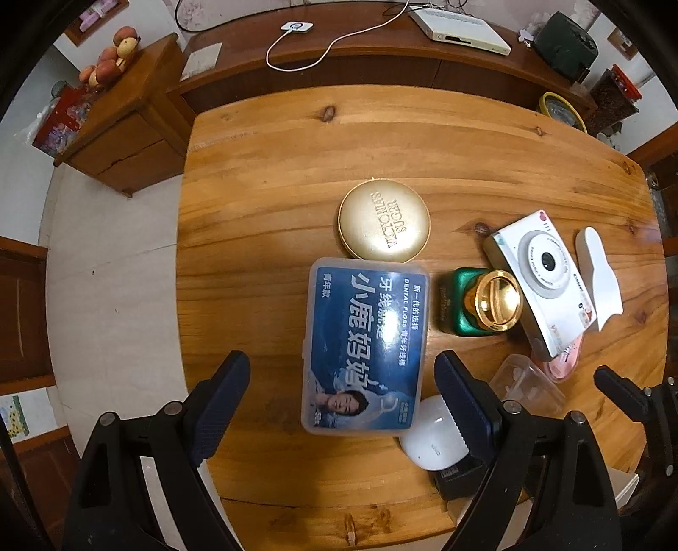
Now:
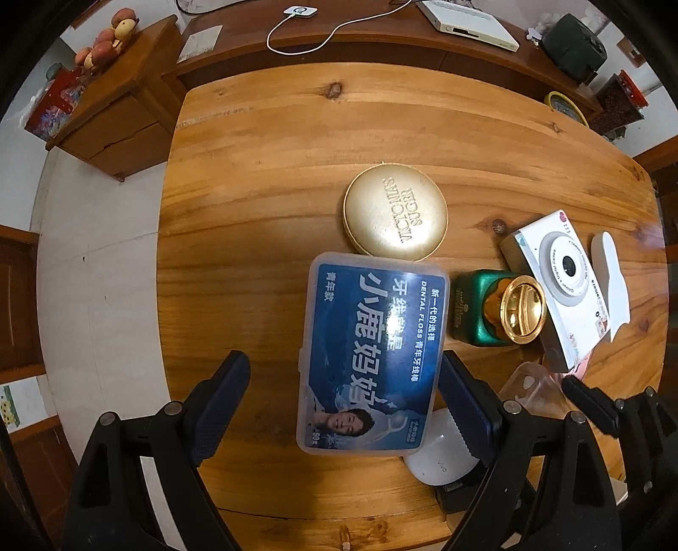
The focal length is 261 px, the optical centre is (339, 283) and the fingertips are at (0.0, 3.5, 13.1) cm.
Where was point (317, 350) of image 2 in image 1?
[317, 339]
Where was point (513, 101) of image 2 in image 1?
[496, 110]
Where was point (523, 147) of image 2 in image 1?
[505, 153]
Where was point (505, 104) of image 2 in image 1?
[488, 113]
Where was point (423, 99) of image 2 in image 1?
[409, 116]
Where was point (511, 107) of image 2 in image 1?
[494, 116]
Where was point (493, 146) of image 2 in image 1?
[476, 155]
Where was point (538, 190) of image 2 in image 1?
[521, 193]
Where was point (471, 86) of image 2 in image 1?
[455, 99]
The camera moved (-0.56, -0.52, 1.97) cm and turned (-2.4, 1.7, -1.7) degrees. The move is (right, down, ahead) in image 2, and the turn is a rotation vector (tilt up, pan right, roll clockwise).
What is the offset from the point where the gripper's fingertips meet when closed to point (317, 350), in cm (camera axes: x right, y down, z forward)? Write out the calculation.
Match in image 1: (317, 339)
Lens distortion: small
Corrected for the turn = (317, 339) rotated by (2.4, -1.7, 1.7) degrees = (308, 327)
Disparity in y = 327 - 350 = -23 px
Pixels from centre = 327 - 283 = 44 px
Depth = (focal length * move down - pixels from centre * move ahead) / disparity = (261 * (-0.52) - 44 * 1.97) / (-23) = (-135.72 - 86.68) / (-23) = -222.4 / (-23) = 9.7 cm
Right of the camera = (x - centre x) * depth / focal length = (317 - 339) * 9.7 / 261 = -0.8 cm
Down from the camera = (y - centre y) * depth / focal length = (350 - 283) * 9.7 / 261 = 2.5 cm
From the fingertips = (right, down, depth) - fingertips = (-0.8, 2.5, 9.7) - (0.0, 3.5, 13.1) = (-0.8, -1.0, -3.4) cm
Between the fingers? maybe
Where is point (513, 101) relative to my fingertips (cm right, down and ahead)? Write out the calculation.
Match in image 1: (496, 110)
Lens distortion: too large to triangulate
Depth ~ 13.9 cm
Right of the camera ~ 14.4 cm
Down from the camera ~ -15.0 cm
From the fingertips = (right, down, depth) - fingertips = (14.4, -15.0, 13.9) - (0.0, 3.5, 13.1) = (14.4, -18.5, 0.8) cm
Between the fingers? no
